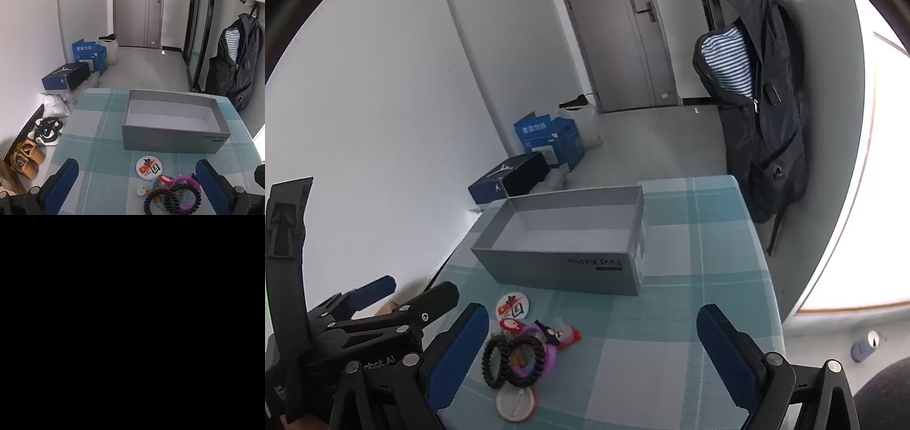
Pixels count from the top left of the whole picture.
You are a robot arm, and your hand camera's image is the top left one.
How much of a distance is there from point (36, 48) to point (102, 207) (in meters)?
1.079

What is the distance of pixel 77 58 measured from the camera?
1.271 metres

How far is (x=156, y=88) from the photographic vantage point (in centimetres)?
120.8

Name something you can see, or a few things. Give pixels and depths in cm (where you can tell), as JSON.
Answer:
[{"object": "grey box", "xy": [172, 124], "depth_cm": 27.6}, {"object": "dark backpack", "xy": [234, 60], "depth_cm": 39.1}, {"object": "round printed badge", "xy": [150, 167], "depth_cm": 20.0}, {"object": "purple ring", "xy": [184, 178]}]

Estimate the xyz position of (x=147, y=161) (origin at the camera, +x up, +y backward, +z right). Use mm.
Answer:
(-87, -207, 24)

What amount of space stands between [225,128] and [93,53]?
1286mm

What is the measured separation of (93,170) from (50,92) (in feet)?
3.116

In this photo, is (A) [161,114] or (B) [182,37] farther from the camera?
(B) [182,37]

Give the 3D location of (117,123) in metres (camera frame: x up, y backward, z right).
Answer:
(-0.032, -0.283, -0.032)

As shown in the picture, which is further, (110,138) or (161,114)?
(161,114)

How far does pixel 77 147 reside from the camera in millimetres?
233

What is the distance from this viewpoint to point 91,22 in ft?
4.947

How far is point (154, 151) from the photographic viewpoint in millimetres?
227

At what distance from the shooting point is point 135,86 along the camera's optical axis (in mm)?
1224

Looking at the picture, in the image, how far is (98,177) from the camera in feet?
0.625

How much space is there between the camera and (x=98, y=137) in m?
0.253

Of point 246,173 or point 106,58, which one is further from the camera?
point 106,58

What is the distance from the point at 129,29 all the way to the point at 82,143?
7.962ft
